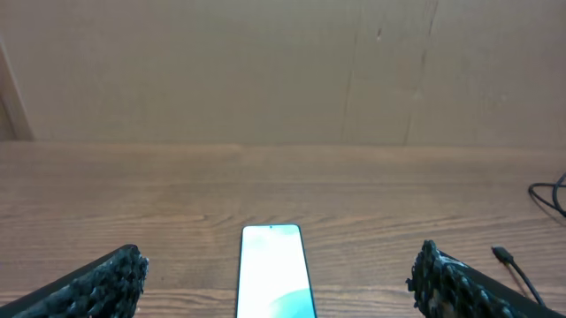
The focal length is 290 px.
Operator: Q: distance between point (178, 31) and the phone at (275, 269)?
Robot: Roughly 464 mm
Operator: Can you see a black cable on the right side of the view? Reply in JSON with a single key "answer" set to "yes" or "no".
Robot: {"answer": "yes"}
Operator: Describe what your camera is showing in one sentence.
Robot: A flat white rectangular object with rounded corners and a dark edge, resembling a phone, lies on a brown wood-grain surface between two dark gripper fingers, with a black cable to the right and a plain beige wall behind.
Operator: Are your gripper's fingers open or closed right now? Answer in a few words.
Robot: Open, spread apart
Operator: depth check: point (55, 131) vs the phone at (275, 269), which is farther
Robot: Point (55, 131)
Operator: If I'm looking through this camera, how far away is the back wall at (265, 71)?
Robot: Roughly 572 mm
